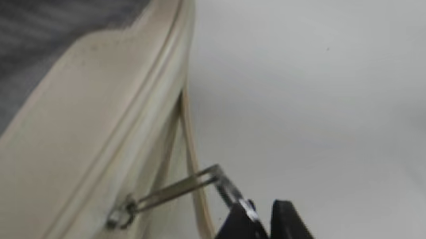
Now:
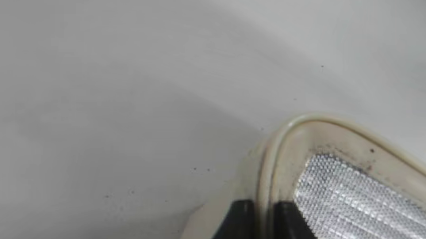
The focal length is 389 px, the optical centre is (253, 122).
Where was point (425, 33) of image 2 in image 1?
out of view
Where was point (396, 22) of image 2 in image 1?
out of view
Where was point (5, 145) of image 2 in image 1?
out of view
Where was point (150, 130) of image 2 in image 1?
out of view
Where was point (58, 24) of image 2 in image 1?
out of view
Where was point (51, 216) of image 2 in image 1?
out of view
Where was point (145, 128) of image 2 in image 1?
out of view
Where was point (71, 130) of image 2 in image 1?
out of view
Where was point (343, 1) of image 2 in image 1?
out of view
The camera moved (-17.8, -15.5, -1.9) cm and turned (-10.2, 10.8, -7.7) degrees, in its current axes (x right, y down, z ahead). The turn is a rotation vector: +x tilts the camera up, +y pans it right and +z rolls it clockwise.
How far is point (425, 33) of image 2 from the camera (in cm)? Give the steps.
In image 1: out of view, so can't triangulate
Estimated depth: about 33.7 cm
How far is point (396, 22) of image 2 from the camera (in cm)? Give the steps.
In image 1: out of view, so can't triangulate
Estimated depth: about 33.3 cm
